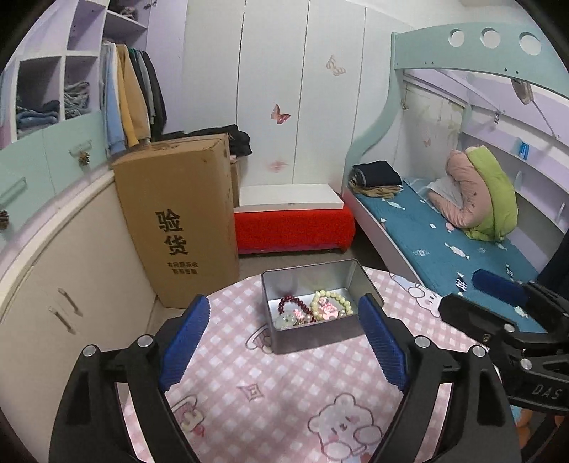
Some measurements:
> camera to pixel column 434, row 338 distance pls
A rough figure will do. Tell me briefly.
27 cm.
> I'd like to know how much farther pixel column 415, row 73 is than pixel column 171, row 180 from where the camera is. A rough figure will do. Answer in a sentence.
My estimate is 37 cm.
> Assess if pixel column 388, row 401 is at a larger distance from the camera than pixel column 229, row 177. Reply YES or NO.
NO
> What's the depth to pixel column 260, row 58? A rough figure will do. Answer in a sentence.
The camera is 102 cm from pixel column 260, row 58.
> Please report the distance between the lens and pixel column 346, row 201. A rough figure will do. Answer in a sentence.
The depth is 156 cm.
